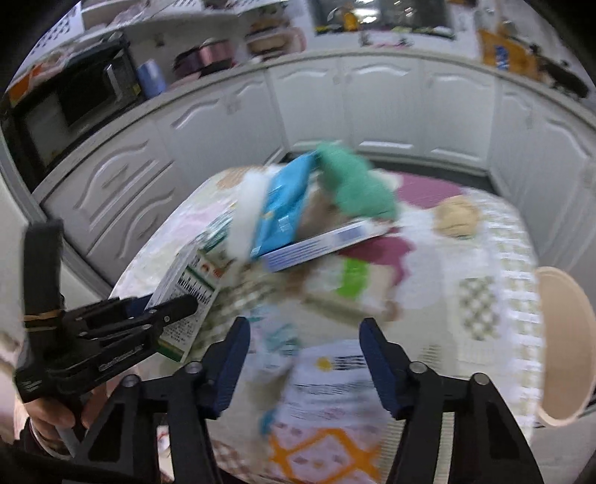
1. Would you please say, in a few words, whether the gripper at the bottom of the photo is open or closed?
The gripper is open.
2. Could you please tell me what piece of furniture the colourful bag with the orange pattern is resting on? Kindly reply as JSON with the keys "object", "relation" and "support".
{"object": "colourful bag with the orange pattern", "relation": "on", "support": "table"}
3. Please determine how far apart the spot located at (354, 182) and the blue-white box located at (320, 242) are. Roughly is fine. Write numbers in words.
seventy-eight millimetres
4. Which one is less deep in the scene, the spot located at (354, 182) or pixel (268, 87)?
the spot located at (354, 182)
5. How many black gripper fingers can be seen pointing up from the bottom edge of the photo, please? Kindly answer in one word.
Two
